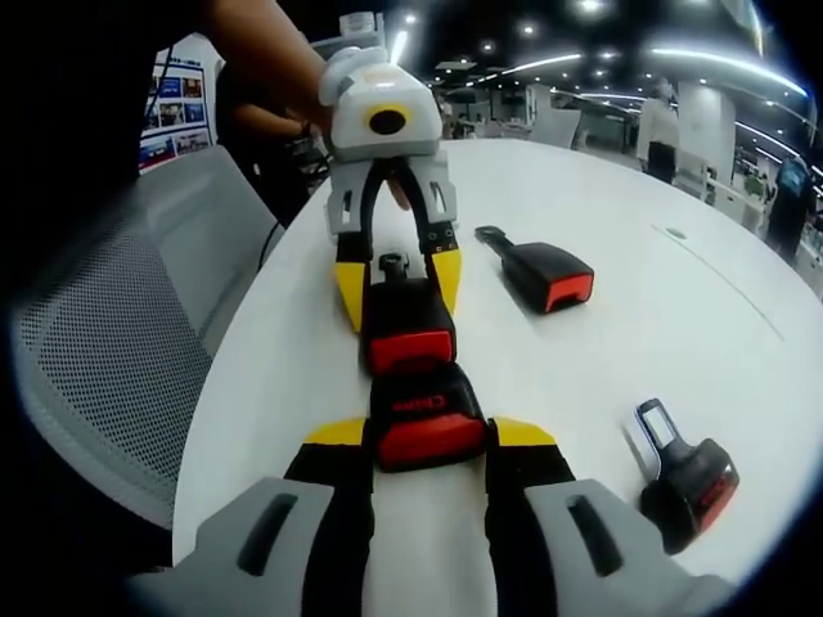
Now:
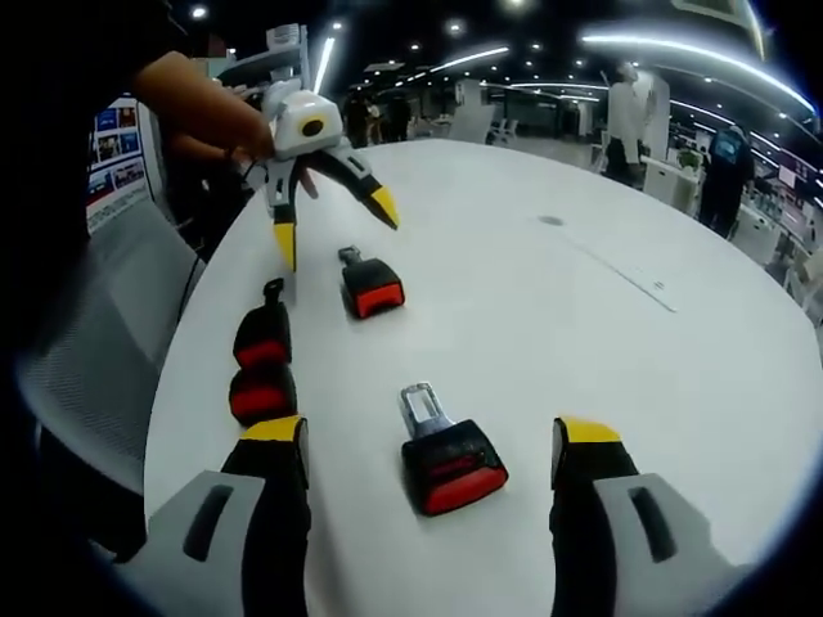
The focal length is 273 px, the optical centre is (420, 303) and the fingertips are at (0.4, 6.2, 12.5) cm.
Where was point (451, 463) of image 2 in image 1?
[713, 487]
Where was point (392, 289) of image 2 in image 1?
[583, 282]
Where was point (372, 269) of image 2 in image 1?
[548, 254]
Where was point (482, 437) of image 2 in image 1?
[724, 456]
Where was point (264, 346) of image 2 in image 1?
[425, 334]
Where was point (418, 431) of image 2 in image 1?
[665, 454]
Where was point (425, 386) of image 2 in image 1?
[658, 402]
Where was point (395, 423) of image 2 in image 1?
[622, 447]
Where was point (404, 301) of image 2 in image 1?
[588, 298]
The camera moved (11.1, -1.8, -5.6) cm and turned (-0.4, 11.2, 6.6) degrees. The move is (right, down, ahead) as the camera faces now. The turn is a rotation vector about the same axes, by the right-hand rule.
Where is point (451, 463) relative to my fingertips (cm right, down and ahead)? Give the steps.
Same point in image 1: (713, 487)
Lens distortion: too large to triangulate
Estimated depth ~ 12.7 cm
Right of the camera ~ 1.7 cm
Down from the camera ~ 8.5 cm
Offset = (right, down, depth) - fingertips = (1.7, 8.5, 12.7) - (0.4, 6.2, 12.5) = (1.3, 2.3, 0.2) cm
Between the fingers? no
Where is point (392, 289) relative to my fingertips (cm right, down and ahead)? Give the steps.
Same point in image 1: (583, 282)
Lens distortion: too large to triangulate
Estimated depth ~ 25.8 cm
Right of the camera = (x - centre x) * depth / focal length = (392 - 420) * 25.8 / 273 = -2.6 cm
Down from the camera = (y - centre y) * depth / focal length = (289 - 303) * 25.8 / 273 = -1.3 cm
Offset = (right, down, depth) - fingertips = (-2.6, -1.3, 25.8) - (0.4, 6.2, 12.5) = (-3.0, -7.5, 13.3) cm
Between the fingers? no
